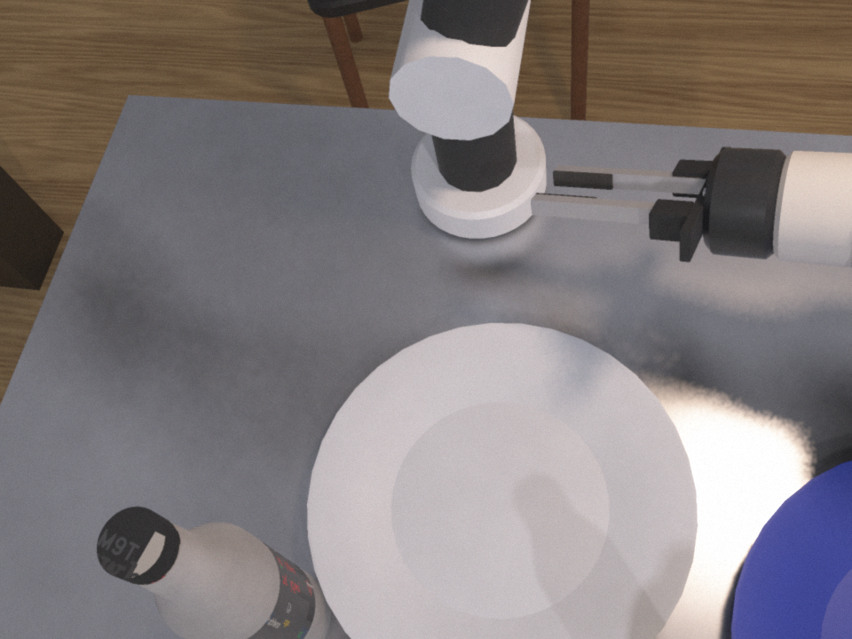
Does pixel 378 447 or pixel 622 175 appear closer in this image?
pixel 622 175

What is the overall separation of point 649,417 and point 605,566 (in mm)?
101

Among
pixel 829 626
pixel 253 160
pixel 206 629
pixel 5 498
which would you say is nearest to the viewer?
pixel 206 629

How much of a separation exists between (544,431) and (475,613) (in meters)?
0.129

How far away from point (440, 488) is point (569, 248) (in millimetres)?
209

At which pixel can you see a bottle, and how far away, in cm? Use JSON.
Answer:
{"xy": [213, 579], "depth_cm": 41.1}

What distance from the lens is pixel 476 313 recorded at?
2.128 ft

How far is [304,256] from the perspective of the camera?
0.693 meters

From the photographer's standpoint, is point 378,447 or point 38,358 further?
point 38,358

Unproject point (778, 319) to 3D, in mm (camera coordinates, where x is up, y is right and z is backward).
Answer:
(0, 249, -613)

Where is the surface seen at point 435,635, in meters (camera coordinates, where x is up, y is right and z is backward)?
(-0.197, 0.006, -0.542)

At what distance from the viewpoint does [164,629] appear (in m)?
0.578

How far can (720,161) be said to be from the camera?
18.87 inches

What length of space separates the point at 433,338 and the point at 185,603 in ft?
0.889

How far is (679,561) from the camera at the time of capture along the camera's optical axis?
1.744 feet

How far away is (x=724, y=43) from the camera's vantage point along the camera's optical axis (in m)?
1.701

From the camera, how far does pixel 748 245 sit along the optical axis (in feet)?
1.567

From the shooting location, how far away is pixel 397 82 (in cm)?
53.8
